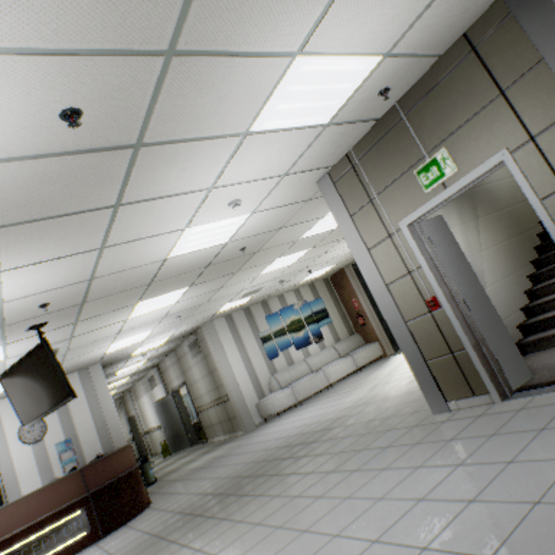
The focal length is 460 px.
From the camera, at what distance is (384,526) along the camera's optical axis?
346 cm

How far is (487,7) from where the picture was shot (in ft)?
12.2

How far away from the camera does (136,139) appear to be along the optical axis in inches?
137

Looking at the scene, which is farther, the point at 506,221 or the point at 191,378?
the point at 191,378

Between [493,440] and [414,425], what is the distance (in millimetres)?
1717

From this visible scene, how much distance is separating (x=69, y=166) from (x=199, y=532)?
4467 millimetres

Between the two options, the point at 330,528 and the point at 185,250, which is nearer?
the point at 330,528

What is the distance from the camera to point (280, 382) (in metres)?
14.2

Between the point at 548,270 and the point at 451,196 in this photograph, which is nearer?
the point at 451,196

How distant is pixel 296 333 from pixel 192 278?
7.44 meters

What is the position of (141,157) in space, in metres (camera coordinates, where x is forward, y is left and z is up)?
(3.78, 1.11, 1.00)

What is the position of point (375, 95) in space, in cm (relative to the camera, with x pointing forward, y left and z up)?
(445, -100, 185)

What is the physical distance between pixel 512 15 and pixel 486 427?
3.67m

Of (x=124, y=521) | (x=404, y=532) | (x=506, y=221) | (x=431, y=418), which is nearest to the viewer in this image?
(x=404, y=532)

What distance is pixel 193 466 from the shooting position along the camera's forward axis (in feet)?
39.5

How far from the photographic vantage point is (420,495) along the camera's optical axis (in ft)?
12.0

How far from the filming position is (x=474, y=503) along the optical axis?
3.11 m

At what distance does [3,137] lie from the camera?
289 centimetres

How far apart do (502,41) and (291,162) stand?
242 cm

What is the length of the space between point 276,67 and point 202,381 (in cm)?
1323

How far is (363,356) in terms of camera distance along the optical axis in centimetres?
1502

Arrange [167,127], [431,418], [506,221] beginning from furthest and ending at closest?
1. [506,221]
2. [431,418]
3. [167,127]

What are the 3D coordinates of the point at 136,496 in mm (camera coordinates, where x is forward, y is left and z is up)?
(9075, 2538, -3921)
